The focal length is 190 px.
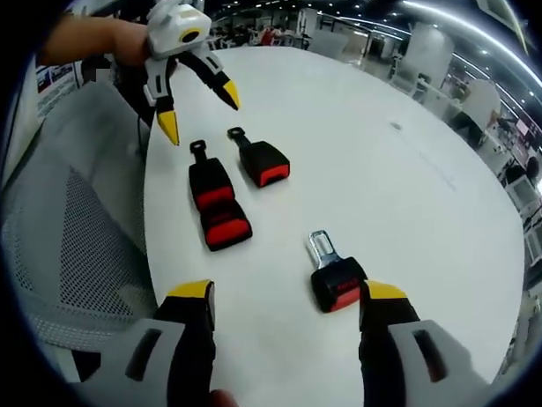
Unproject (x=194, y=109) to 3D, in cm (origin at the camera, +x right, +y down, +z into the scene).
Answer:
(-19.5, -23.6, 40.2)

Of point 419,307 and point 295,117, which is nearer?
point 419,307

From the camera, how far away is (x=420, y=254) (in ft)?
0.673

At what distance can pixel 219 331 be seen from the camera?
146 mm

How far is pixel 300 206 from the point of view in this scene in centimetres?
24.7

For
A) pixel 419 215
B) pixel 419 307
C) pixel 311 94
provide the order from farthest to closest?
1. pixel 311 94
2. pixel 419 215
3. pixel 419 307

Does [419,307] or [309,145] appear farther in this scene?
[309,145]

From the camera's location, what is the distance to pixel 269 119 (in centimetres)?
37.0

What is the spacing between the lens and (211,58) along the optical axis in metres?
0.191

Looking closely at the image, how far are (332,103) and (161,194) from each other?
1.521 ft

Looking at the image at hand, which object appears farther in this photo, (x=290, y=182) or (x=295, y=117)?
(x=295, y=117)

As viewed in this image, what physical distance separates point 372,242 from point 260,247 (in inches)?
5.71

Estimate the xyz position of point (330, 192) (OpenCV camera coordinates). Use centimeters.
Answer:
(8.8, -1.7, 26.7)

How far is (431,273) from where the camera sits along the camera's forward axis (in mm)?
184

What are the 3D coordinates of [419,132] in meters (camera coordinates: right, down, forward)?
(0.486, -0.240, 0.442)

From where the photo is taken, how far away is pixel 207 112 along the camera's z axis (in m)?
0.391

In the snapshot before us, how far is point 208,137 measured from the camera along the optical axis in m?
0.330

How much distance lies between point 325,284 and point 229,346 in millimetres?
112

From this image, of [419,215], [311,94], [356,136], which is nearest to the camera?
[419,215]

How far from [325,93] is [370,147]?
245 mm

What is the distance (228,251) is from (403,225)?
10.03 inches

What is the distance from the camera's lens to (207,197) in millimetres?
211

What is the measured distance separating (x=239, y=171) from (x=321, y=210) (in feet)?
0.441
